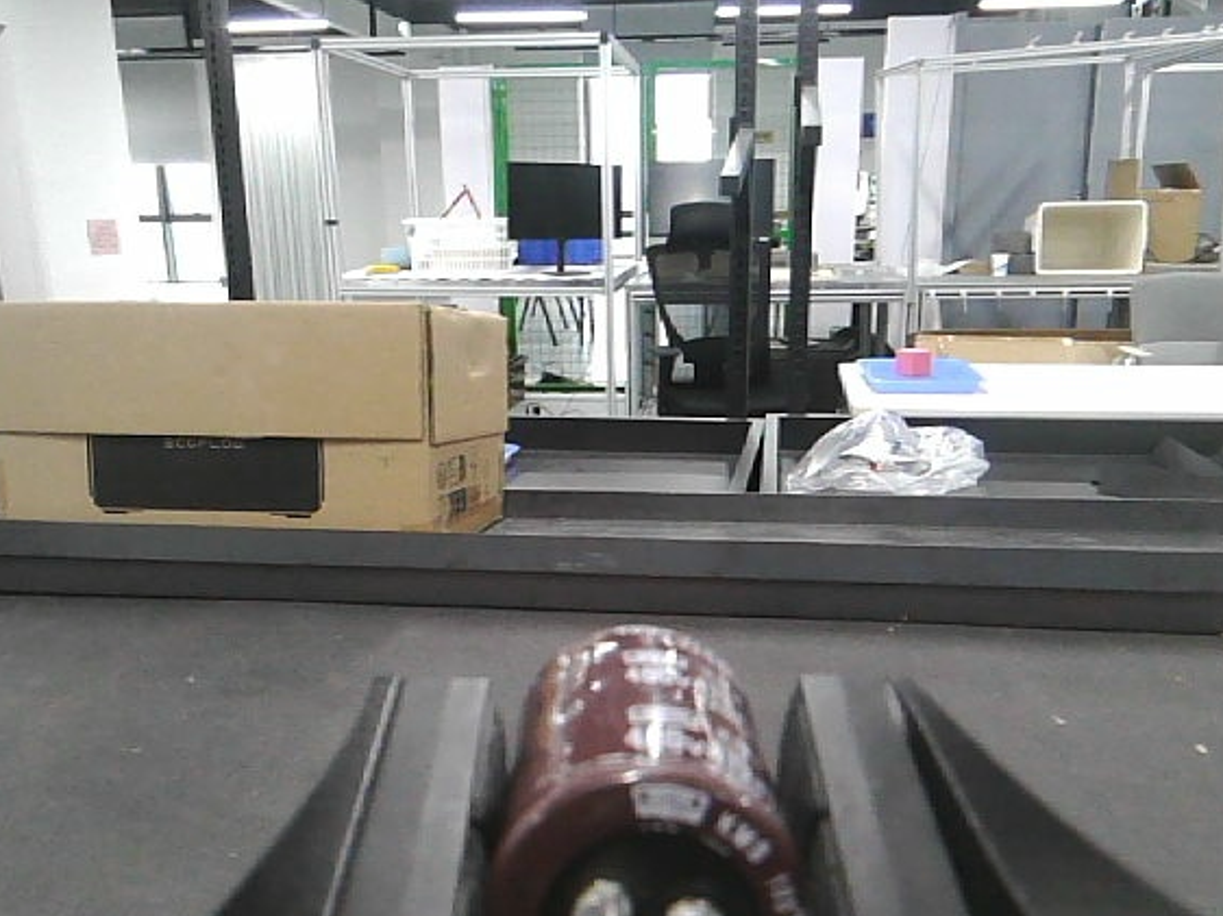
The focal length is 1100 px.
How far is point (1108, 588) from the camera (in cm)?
92.6
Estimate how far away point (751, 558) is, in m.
0.967
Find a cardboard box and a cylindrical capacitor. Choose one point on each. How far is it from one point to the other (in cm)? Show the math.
Cardboard box: pixel (242, 412), depth ≈ 103.3 cm
Cylindrical capacitor: pixel (643, 769), depth ≈ 9.8 cm
Difference in the image plane ≈ 38.0 cm
Depth difference = 103.3 - 9.8 = 93.5 cm
Distance = √(difference in the image plane² + depth difference²) = √(38.0² + 93.5²) = 100.9 cm
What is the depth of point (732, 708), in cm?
11.6
